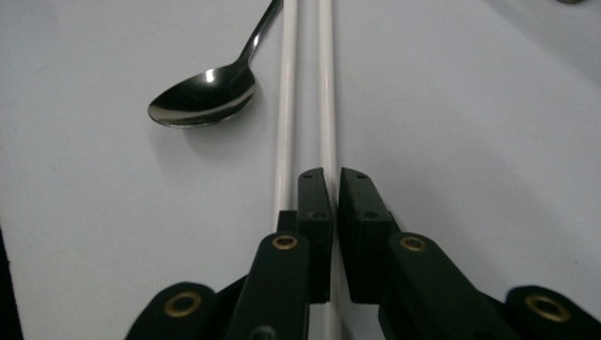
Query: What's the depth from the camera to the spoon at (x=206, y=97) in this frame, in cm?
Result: 12.0 centimeters.
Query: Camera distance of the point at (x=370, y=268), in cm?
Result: 7.2 centimeters.
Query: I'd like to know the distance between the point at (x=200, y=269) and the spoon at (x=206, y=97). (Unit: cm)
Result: 6.4 centimeters.
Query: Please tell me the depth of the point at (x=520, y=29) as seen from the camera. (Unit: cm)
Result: 14.5 centimeters.
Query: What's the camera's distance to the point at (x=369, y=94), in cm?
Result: 13.3 centimeters.
